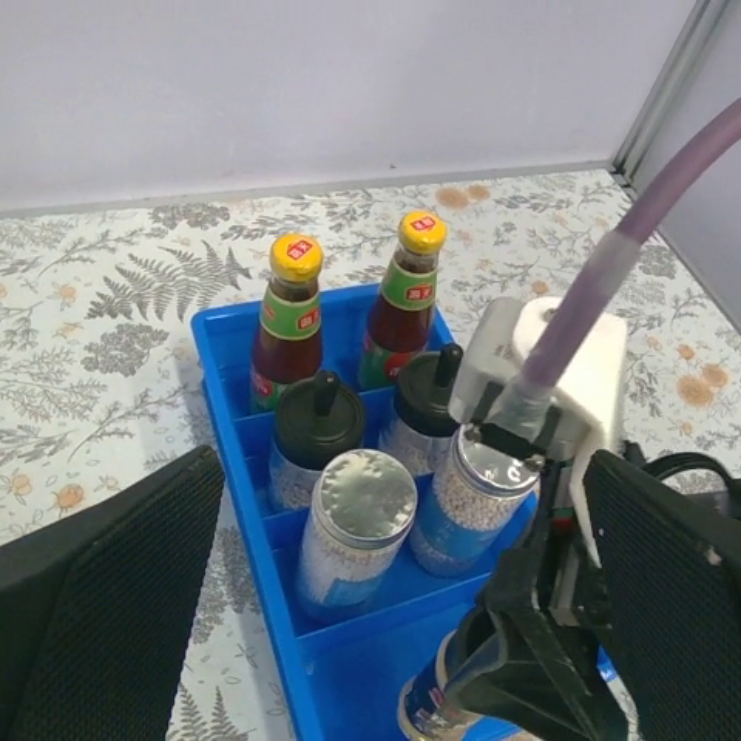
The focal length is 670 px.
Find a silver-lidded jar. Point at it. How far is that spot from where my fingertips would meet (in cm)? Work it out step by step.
Where the fingertips would meet: pixel (405, 461), depth ≈ 14.9 cm
Silver-lidded jar: pixel (365, 494), depth ≈ 36.9 cm
Ahead = object depth - fingertip depth = 36.9 - 14.9 = 22.0 cm
Right of the fingertips ≈ -2.6 cm
Down from the fingertips ≈ 4.6 cm
Total distance = √(ahead² + right² + down²) = √(22.0² + (-2.6)² + 4.6²) = 22.6 cm
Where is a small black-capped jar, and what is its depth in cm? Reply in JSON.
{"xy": [318, 408], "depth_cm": 43.2}
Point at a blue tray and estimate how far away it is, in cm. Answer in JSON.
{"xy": [346, 663], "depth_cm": 45.6}
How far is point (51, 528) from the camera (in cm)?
9.8
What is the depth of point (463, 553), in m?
0.47
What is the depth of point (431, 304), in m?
0.50
